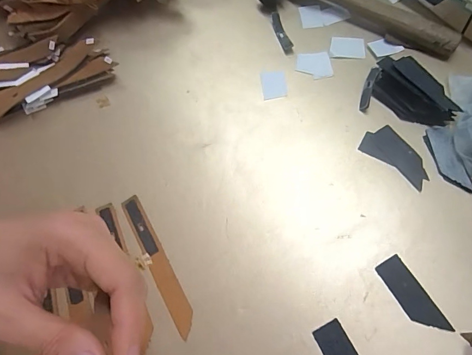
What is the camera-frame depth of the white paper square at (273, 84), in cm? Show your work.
Edges: (273, 71), (273, 99)
Physical span parallel to the image plane ≈ 2.9 cm
Span in pixels = 99 − 71 = 28 px
Focal length ≈ 350 px
Distance = focal length × physical span / span in pixels = 350 × 2.9 / 28 = 36.2 cm
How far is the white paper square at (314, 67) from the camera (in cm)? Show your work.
Edges: (295, 67), (332, 67)
Physical span parallel to the image plane ≈ 3.8 cm
Span in pixels = 332 − 295 = 37 px
Distance = focal length × physical span / span in pixels = 350 × 3.8 / 37 = 35.9 cm
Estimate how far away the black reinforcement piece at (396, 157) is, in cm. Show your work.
Edges: (364, 134), (429, 179)
Physical span parallel to the image plane ≈ 7.2 cm
Span in pixels = √((429 − 364)² + (179 − 134)²) = 79 px
Distance = focal length × physical span / span in pixels = 350 × 7.2 / 79 = 31.9 cm
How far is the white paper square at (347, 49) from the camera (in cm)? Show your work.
Edges: (329, 47), (365, 48)
Physical span parallel to the image plane ≈ 3.9 cm
Span in pixels = √((365 − 329)² + (48 − 47)²) = 36 px
Distance = focal length × physical span / span in pixels = 350 × 3.9 / 36 = 37.9 cm
